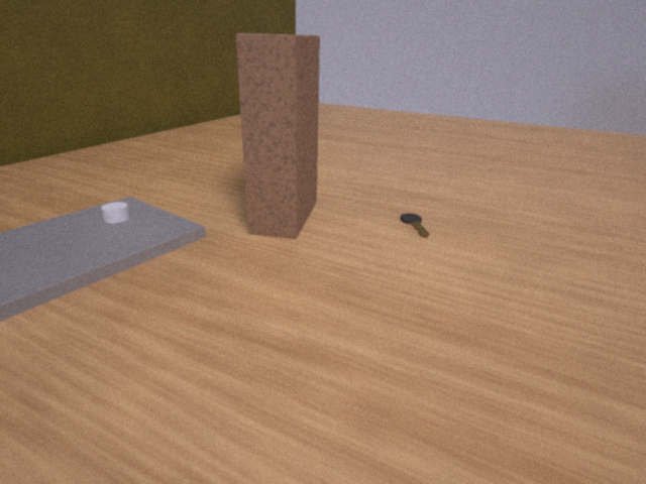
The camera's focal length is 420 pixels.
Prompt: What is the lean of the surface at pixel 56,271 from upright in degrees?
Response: 90 deg

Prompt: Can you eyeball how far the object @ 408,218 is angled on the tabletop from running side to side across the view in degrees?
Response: 82 deg

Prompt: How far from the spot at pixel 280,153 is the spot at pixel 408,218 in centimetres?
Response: 14cm

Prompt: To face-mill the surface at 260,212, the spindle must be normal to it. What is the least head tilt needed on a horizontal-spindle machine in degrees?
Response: 0 deg

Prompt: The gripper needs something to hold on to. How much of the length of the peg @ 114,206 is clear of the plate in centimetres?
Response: 1cm

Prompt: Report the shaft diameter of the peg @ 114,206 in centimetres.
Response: 2cm

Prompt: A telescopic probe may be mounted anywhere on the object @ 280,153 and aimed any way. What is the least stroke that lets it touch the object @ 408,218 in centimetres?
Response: 8cm

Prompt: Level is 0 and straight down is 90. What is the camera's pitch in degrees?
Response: 26 deg

